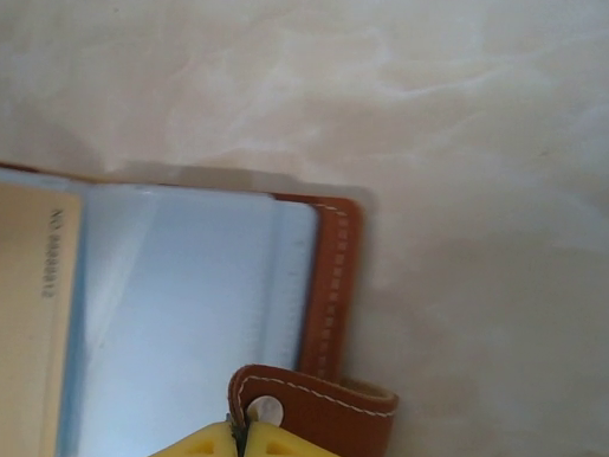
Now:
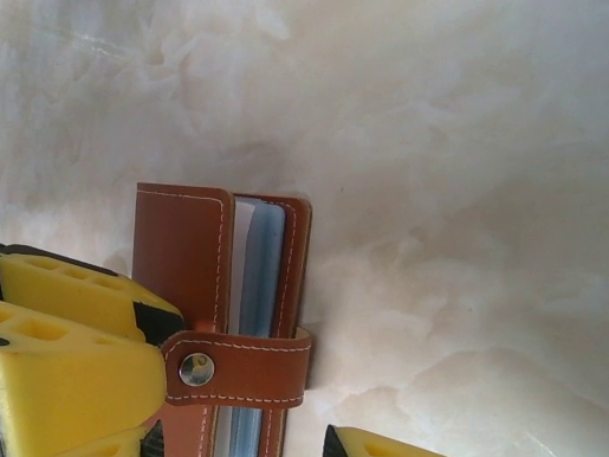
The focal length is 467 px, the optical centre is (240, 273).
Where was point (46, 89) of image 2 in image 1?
out of view
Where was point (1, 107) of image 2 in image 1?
out of view
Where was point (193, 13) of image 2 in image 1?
out of view
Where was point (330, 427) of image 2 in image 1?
on the gripper
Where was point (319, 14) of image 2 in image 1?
out of view
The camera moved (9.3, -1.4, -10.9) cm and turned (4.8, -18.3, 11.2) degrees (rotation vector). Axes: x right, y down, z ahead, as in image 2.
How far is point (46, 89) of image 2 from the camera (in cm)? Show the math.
In image 1: out of view, so can't triangulate
Estimated depth ≈ 28.5 cm
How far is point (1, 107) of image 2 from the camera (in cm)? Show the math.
In image 1: out of view, so can't triangulate
Estimated depth ≈ 34.6 cm
